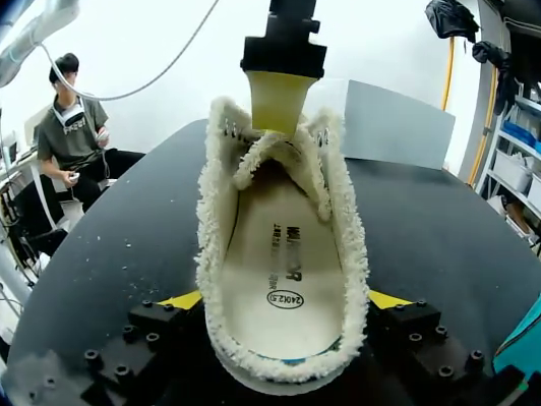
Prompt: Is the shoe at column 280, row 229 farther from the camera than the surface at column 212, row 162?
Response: Yes.

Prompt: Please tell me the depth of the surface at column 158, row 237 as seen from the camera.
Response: 16.3 centimeters.

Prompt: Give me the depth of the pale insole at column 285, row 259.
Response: 10.9 centimeters.

